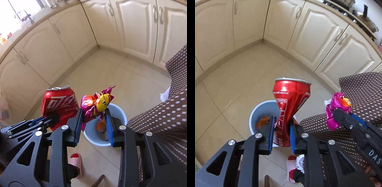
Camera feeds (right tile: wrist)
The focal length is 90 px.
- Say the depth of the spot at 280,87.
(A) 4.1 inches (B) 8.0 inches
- A
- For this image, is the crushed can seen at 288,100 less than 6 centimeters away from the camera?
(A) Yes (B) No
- B
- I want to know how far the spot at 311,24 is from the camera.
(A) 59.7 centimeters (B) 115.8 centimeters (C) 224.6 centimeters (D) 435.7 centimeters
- A
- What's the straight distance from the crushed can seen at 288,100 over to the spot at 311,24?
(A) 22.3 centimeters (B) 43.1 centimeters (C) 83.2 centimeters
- C
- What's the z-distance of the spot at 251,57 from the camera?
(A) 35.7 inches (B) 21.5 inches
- A
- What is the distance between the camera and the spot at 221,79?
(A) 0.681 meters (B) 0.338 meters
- A
